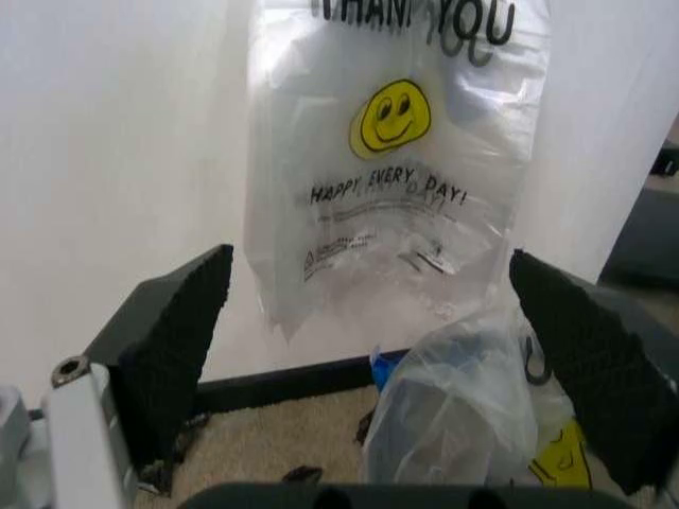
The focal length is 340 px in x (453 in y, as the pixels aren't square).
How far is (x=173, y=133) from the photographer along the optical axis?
0.360 meters

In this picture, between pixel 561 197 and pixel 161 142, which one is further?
pixel 561 197

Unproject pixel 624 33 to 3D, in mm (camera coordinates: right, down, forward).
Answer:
(380, -220, 454)

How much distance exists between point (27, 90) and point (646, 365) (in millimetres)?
444

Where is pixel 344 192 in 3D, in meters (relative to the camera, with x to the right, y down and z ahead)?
(0.008, -0.052, 0.378)

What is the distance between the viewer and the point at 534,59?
1.080 feet

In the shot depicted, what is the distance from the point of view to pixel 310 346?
1.787 ft

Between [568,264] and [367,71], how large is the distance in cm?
51.3

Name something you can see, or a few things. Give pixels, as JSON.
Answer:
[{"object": "garbage bag", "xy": [456, 414]}]

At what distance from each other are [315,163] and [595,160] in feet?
1.555

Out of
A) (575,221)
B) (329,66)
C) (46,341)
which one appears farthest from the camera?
(575,221)

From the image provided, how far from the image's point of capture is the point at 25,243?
0.368 m

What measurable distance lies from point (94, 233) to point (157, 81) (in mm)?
152

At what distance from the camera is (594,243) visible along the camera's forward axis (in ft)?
2.046

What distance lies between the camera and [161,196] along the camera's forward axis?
1.264 ft

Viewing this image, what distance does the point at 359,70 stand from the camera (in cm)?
32.1

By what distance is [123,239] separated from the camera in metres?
0.393
